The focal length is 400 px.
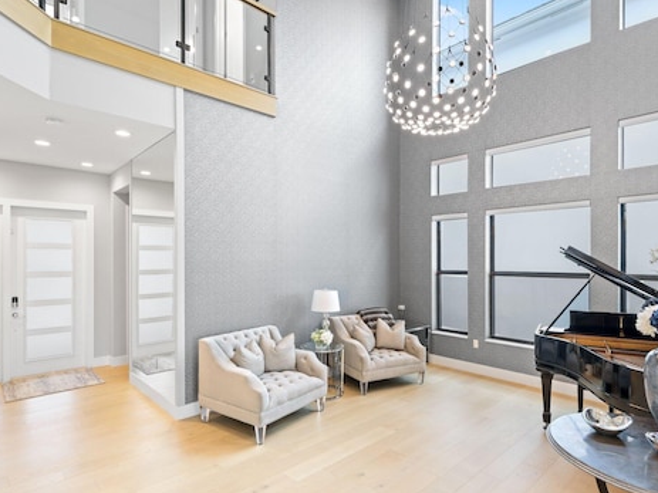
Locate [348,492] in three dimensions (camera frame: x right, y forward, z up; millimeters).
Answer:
(146, 2904, -1804)

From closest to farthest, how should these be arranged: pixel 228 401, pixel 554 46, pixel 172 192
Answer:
pixel 228 401, pixel 172 192, pixel 554 46

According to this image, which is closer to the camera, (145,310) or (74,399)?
(74,399)

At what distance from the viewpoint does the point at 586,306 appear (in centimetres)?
508

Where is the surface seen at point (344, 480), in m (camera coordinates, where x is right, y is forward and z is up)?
(0.12, 3.05, -1.81)

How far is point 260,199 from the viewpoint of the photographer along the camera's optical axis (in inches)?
198

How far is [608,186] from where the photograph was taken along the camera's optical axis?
16.0 feet

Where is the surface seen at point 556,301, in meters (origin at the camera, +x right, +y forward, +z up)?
(3.08, 5.41, -0.76)

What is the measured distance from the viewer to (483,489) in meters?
2.93

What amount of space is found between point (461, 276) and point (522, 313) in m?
1.05

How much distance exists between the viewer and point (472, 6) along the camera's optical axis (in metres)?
6.25

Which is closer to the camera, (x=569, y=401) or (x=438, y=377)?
(x=569, y=401)

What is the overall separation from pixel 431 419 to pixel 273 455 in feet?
5.75

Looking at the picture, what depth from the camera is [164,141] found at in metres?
4.58

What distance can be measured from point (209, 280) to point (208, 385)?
1.13 meters

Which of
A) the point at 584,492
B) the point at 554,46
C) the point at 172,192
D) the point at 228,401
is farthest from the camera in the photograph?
the point at 554,46

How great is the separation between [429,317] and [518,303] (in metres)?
1.39

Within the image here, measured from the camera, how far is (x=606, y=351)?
3.54m

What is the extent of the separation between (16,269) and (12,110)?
2885mm

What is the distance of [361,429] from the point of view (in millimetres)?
3994

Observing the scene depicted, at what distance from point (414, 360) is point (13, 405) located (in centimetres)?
482

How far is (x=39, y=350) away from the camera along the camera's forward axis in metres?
5.74

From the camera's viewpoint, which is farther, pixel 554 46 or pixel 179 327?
pixel 554 46
